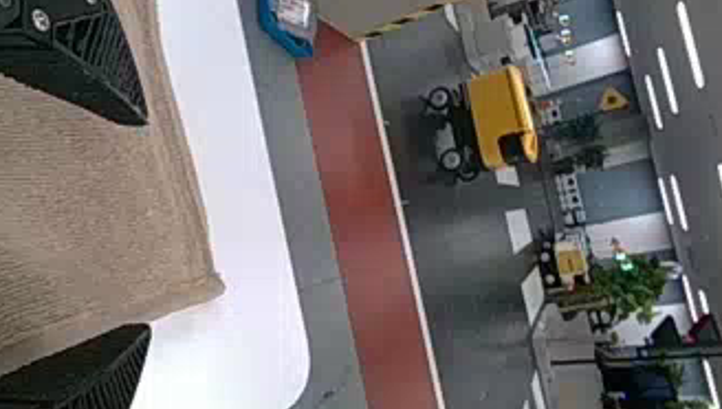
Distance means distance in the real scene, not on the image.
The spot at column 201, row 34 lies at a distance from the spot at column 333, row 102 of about 2.13 m.
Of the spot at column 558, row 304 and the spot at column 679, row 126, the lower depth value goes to the spot at column 558, row 304.
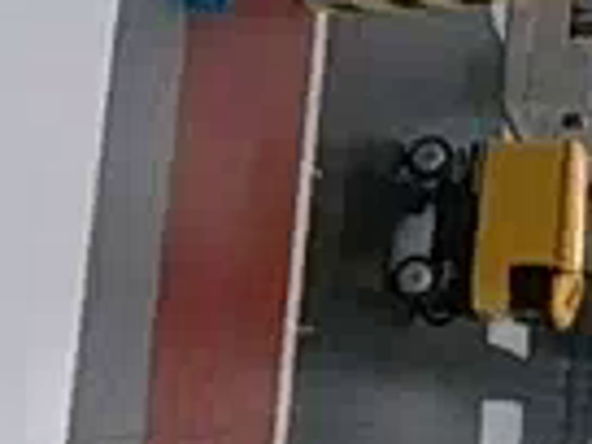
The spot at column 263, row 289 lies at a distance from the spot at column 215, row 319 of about 0.33 m.
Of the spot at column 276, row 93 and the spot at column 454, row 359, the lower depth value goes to the spot at column 276, row 93.
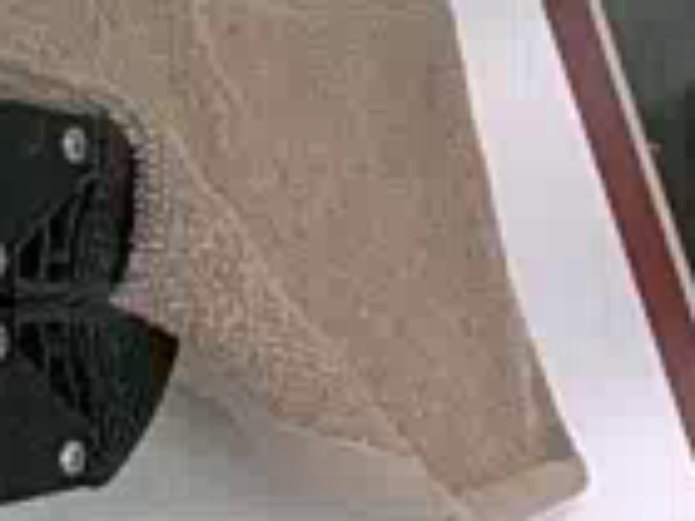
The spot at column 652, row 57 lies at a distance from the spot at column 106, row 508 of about 3.47 m.
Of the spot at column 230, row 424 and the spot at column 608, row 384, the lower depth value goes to the spot at column 230, row 424.
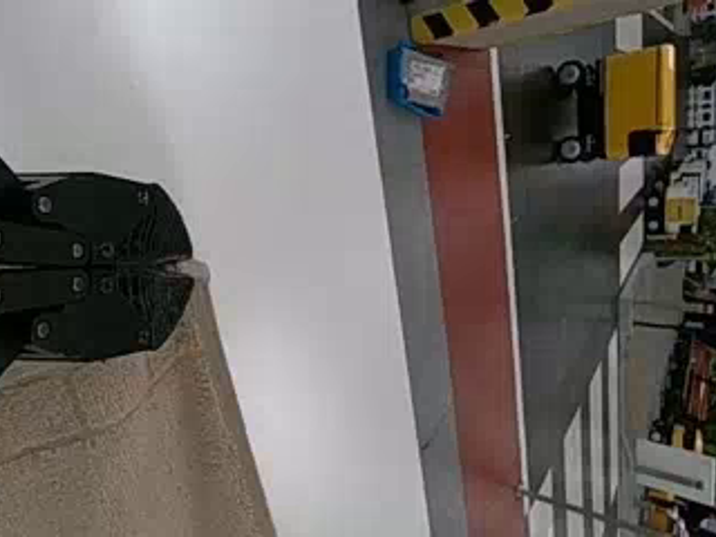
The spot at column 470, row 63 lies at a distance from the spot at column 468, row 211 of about 0.75 m.
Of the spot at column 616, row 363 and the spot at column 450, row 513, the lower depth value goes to the spot at column 450, row 513.
